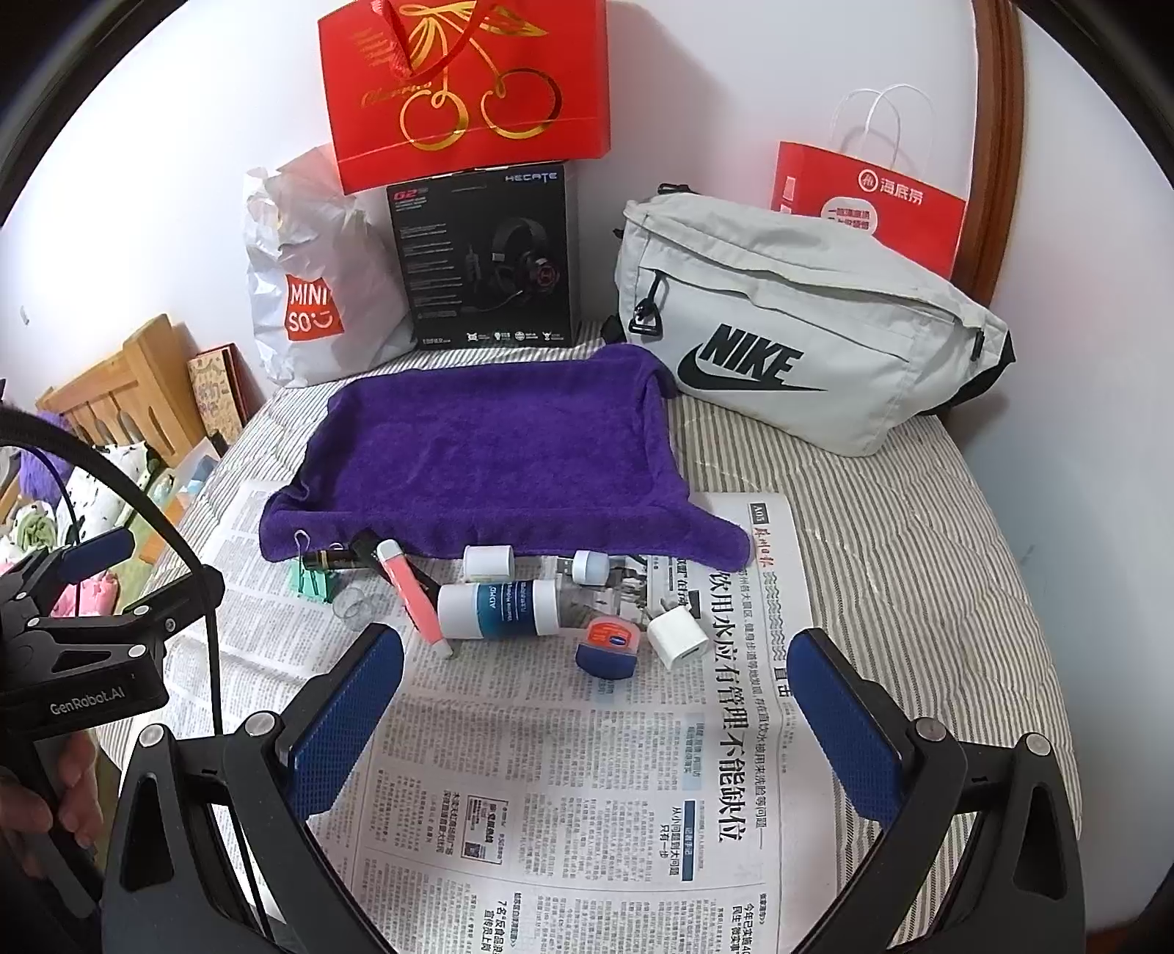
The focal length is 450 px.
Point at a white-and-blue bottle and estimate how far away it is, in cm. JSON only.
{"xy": [500, 610], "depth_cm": 26.1}
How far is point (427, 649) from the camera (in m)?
0.275
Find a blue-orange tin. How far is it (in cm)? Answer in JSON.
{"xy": [607, 646], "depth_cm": 25.8}
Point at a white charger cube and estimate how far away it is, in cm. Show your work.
Position in the image: (677, 637)
Edge pixels: (653, 649), (698, 624)
Size in the image = sqrt((698 - 653)^2 + (649 - 624)^2) = 51 px
Real size ≈ 3.1 cm
Distance = focal length * real size / size in the image = 450 * 3.1 / 51 = 27.4 cm
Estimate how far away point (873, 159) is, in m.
0.369
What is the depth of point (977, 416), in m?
0.462
